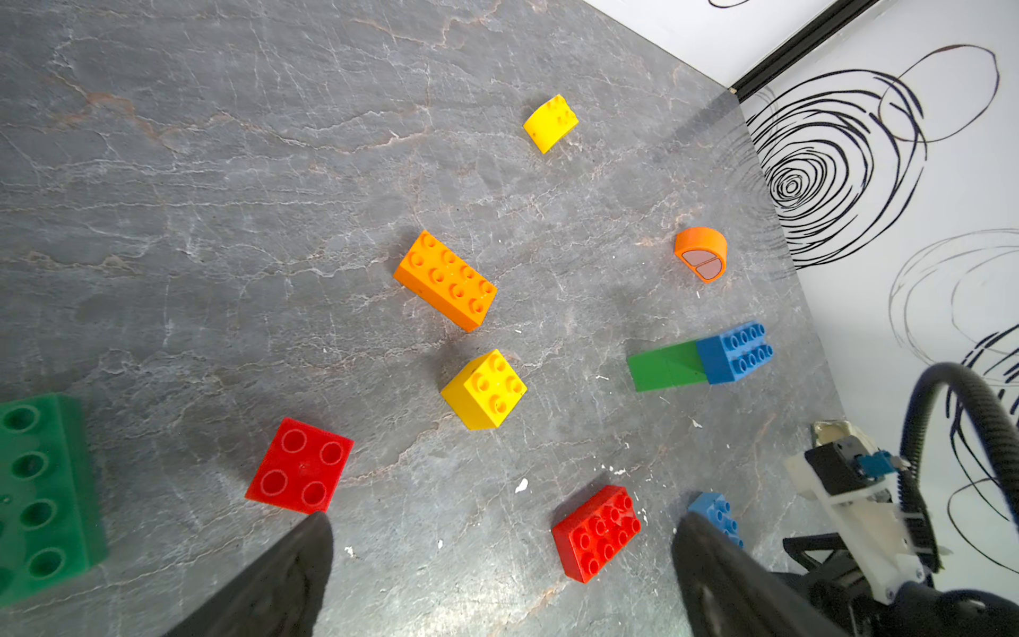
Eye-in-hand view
Q1. How do the green brick at (663, 368) and the red square at (299, 474) compare, which is closer to the camera?
[1] the red square
[2] the green brick
A1. [1]

Q2. The red square at (299, 474): how wide?
[1] 3.1 centimeters
[2] 7.9 centimeters
[3] 4.9 centimeters
A2. [1]

Q3. Camera-to-yellow lego cube at (486, 390) range?
[1] 20.4 centimeters
[2] 30.9 centimeters
[3] 46.9 centimeters
[4] 13.4 centimeters
A3. [1]

